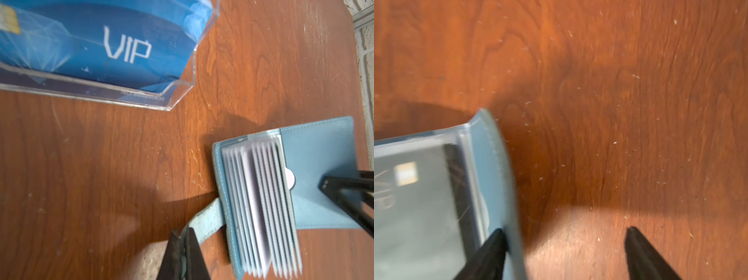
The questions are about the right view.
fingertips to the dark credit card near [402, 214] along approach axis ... 19 millimeters
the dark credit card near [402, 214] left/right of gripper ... left
